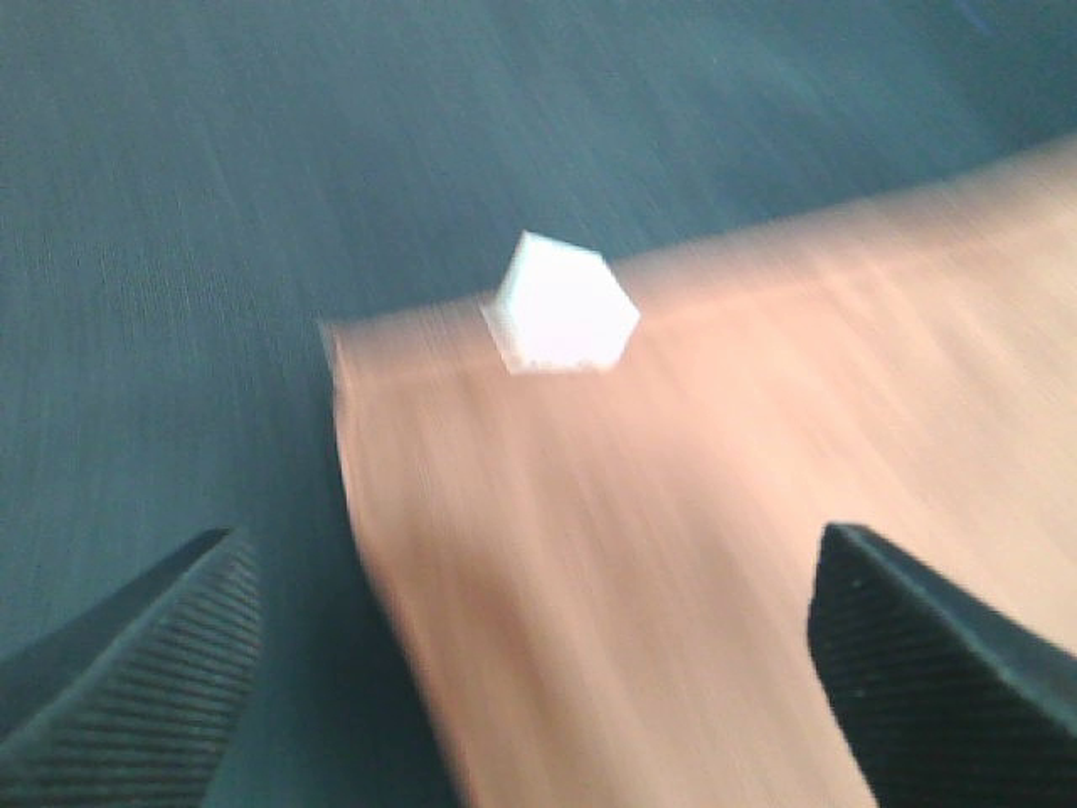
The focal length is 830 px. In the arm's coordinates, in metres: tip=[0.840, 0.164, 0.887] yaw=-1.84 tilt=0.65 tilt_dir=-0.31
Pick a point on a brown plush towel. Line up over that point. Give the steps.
Brown plush towel: pixel (892, 345)
Where the gripper would land: (509, 602)
Gap right in the image ≈ 0.131 m
Gap up in the image ≈ 0.087 m
Image right, in the arm's axes = (cos(yaw), sin(yaw)) = (cos(-1.84), sin(-1.84)) = (-0.266, -0.964)
Image up, in the arm's axes = (-sin(yaw), cos(yaw)) = (0.964, -0.266)
Move = gap right · image right + gap up · image up = 0.131 · (-0.266, -0.964) + 0.087 · (0.964, -0.266) = (0.049, -0.149) m
Target = tip + move = (0.840, 0.164) + (0.049, -0.149) = (0.889, 0.015) m
Distance to move = √(0.049² + (-0.149)²) = 0.157 m
Lined up before the move (within 0.02 m)? 0.157 ≥ 0.02, so no
